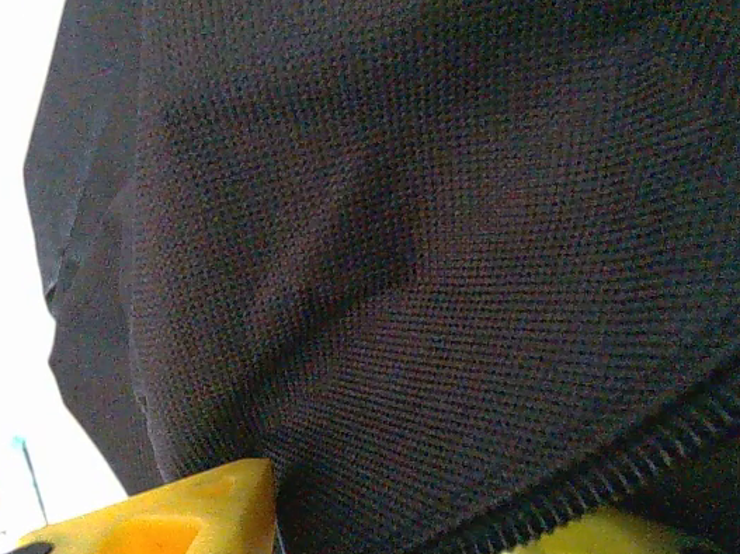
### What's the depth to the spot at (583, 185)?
Approximately 7.2 cm

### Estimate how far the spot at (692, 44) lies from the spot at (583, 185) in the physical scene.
Approximately 2.1 cm

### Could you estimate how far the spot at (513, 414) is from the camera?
Approximately 7.3 cm

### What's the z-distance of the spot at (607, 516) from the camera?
Approximately 7.1 cm

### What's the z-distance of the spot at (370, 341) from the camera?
Approximately 8.8 cm

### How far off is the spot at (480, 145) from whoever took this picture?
Approximately 8.1 cm

